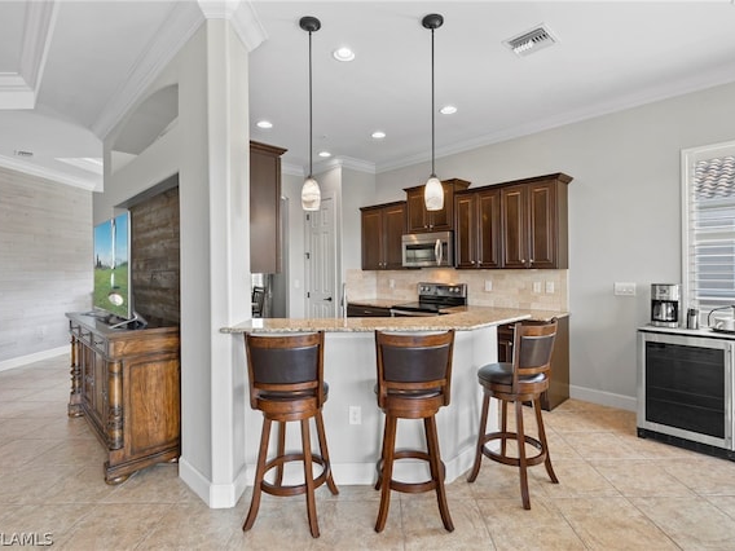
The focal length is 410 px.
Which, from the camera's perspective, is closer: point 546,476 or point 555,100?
point 546,476

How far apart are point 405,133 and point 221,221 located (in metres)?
3.16

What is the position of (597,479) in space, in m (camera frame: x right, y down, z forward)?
(1.50, 1.33, 2.63)

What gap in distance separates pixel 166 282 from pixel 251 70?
6.26 ft

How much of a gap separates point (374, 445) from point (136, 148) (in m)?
3.80

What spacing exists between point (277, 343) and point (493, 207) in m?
3.23

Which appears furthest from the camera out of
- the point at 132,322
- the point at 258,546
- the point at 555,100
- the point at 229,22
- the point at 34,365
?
the point at 34,365

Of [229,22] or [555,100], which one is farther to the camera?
[555,100]

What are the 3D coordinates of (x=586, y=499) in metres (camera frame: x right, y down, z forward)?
(1.31, 1.34, 2.40)

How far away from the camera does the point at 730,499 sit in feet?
7.76

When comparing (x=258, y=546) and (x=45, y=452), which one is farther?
(x=45, y=452)

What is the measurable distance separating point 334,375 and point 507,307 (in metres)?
2.81

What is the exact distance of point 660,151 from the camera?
366 centimetres

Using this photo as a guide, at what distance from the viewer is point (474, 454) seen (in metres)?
2.84

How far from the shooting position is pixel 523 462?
7.70 ft

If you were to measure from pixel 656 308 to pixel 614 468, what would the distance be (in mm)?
1448

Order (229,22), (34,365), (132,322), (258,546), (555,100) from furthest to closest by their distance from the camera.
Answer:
(34,365)
(555,100)
(132,322)
(229,22)
(258,546)

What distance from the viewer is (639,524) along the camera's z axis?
216cm

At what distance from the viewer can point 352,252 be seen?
19.8 ft

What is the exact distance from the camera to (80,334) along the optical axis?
3.58 metres

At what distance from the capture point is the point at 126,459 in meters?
2.65

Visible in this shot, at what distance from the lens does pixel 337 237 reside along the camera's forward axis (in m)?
5.97

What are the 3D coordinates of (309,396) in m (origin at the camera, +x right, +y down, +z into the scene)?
(-0.31, 0.65, 2.19)
